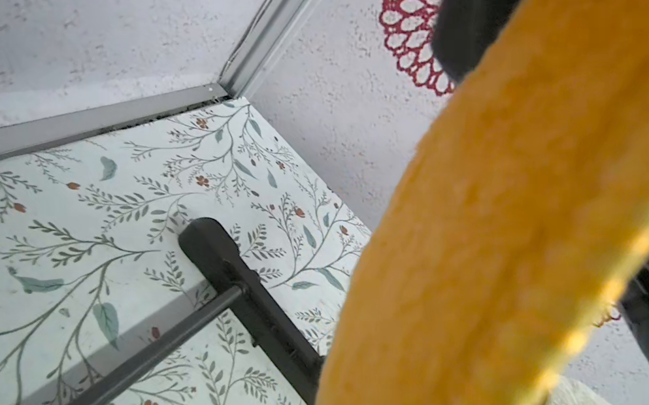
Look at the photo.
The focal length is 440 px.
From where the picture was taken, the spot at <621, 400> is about 0.636 m away.
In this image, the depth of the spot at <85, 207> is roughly 0.335 m.
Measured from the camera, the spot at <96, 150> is 0.379 m away.
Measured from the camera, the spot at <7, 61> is 0.314 m away.
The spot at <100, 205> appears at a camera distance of 0.344 m.
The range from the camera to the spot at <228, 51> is 0.569 m.
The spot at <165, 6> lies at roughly 0.420 m from the camera.
